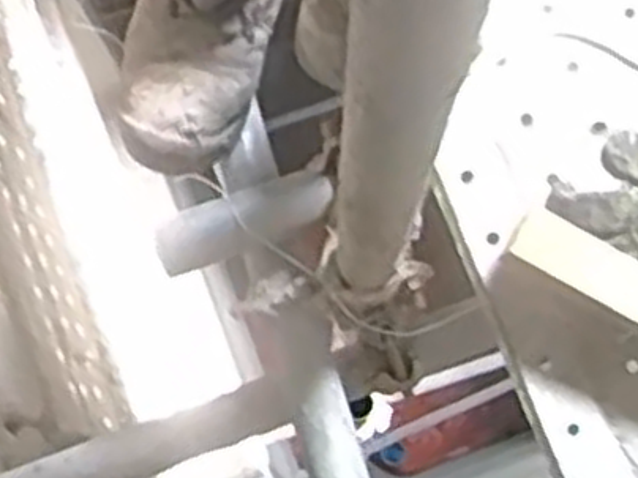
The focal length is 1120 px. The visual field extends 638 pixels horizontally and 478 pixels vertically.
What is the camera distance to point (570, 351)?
800 mm

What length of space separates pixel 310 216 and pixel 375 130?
0.422 metres

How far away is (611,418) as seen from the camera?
79.3 centimetres

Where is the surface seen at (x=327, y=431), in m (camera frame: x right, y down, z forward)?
(0.007, 0.153, 0.892)

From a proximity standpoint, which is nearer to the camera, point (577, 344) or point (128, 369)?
point (577, 344)

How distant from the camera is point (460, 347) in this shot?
3.184ft

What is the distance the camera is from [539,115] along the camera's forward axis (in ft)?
2.750

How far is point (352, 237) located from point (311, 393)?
0.816 ft

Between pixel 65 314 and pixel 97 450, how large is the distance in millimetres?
843

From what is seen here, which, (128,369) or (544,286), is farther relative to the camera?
(128,369)

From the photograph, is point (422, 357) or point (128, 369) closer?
point (422, 357)

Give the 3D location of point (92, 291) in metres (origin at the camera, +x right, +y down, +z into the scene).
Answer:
(-0.357, 0.082, 1.801)

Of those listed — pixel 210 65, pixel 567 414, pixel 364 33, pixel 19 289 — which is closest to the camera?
pixel 364 33

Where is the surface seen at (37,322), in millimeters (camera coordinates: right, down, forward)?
(-389, 116, 1582)

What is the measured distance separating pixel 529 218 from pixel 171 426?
368mm

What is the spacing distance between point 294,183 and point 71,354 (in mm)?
955

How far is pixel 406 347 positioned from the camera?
0.954 m

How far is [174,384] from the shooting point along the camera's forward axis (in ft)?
6.010

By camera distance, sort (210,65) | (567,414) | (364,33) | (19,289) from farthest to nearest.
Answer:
(19,289) > (210,65) > (567,414) > (364,33)

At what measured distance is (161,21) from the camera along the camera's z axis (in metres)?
0.888

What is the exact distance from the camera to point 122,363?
181.7cm

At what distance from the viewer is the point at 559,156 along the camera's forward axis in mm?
828

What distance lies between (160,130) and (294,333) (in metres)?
0.192
